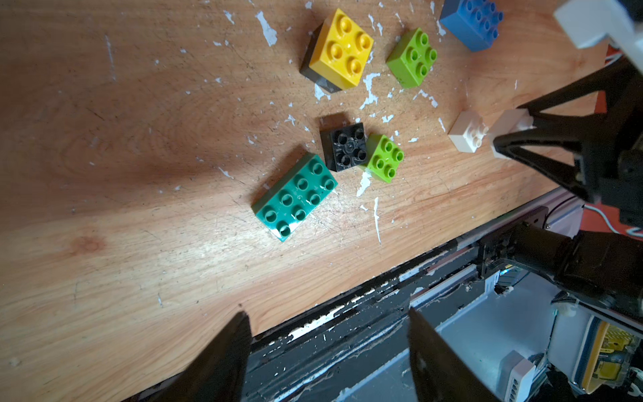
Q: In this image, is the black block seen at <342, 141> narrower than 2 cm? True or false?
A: false
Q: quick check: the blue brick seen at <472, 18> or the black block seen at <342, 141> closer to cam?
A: black block
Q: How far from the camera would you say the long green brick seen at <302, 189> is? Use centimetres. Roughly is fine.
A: 17
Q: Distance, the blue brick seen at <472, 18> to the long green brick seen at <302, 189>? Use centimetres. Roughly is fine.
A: 23
